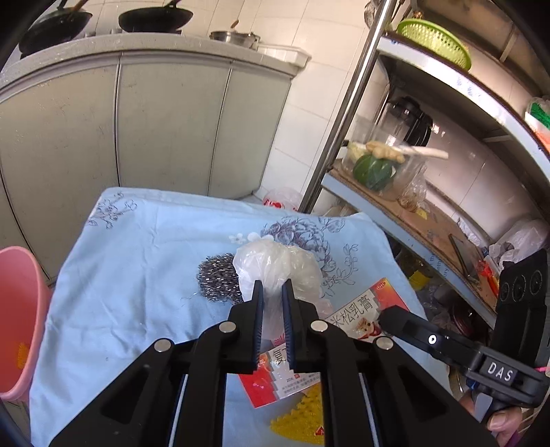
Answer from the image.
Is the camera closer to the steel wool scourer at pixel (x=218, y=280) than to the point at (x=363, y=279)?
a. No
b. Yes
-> b.
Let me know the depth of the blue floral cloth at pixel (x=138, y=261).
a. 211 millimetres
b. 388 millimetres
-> a.
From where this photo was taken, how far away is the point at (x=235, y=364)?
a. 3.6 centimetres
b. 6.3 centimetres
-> b.
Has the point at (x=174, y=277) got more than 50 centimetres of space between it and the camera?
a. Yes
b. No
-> b.
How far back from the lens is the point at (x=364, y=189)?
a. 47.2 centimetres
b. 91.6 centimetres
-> a.
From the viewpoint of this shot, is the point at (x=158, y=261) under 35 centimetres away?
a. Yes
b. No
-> a.
